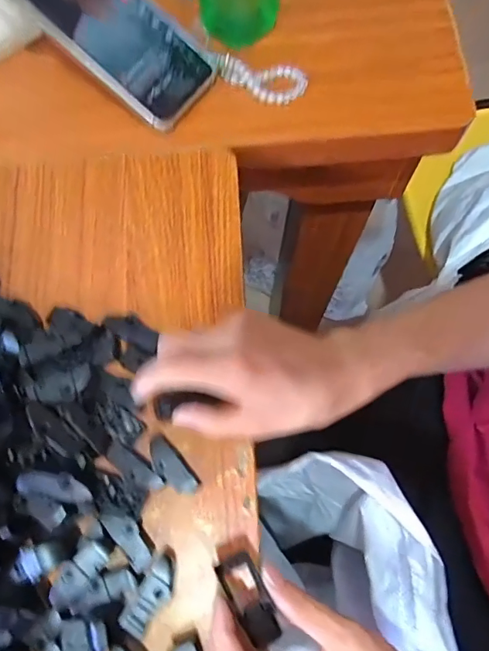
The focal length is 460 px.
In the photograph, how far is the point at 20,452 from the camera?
0.907 ft

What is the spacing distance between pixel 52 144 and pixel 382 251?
591mm

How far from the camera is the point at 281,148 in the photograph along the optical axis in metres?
0.419

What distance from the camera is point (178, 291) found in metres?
0.357

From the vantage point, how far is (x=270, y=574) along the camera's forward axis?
24.4 centimetres

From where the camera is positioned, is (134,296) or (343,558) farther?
(343,558)

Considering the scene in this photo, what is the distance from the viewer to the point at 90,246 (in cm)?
37.4

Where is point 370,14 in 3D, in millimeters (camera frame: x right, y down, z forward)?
(108, -274, 471)

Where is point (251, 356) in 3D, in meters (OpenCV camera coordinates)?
(0.002, 0.019, 0.258)

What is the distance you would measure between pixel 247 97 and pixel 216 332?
256mm

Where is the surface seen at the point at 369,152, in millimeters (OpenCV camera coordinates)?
(105, -146, 440)

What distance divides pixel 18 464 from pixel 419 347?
26.9 centimetres

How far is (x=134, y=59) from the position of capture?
40.1 cm

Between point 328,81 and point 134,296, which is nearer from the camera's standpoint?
point 134,296

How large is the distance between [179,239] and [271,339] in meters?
0.145

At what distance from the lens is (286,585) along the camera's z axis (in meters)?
0.241

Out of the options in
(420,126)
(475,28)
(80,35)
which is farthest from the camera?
(475,28)

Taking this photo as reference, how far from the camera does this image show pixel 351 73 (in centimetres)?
44.7

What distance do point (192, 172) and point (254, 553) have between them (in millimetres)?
301

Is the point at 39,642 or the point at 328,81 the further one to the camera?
the point at 328,81

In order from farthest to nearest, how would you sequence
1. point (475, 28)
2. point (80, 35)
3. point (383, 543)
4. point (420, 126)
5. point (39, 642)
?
point (475, 28) > point (420, 126) > point (80, 35) > point (383, 543) > point (39, 642)

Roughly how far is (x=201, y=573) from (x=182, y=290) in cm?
20.6

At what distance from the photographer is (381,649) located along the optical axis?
0.225 metres
